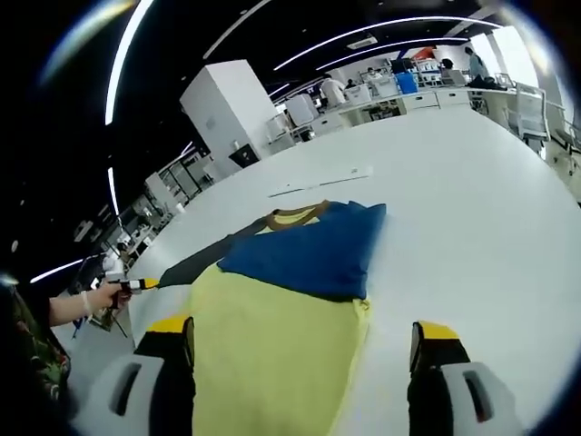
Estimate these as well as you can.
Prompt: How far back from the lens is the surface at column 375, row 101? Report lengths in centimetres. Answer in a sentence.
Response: In camera coordinates, the surface at column 375, row 101 has a depth of 164cm.

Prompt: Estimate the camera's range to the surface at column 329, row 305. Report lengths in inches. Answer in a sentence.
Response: The surface at column 329, row 305 has a depth from the camera of 8in.

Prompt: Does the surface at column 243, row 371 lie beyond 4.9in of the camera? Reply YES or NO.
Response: YES

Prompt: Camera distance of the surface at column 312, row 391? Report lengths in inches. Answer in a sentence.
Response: The range from the camera to the surface at column 312, row 391 is 5in.

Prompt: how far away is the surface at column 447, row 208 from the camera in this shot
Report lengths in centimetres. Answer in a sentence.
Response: The depth of the surface at column 447, row 208 is 20cm.

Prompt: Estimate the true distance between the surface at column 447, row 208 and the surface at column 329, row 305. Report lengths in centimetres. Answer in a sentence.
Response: The surface at column 329, row 305 lies at a distance from the surface at column 447, row 208 of about 20cm.

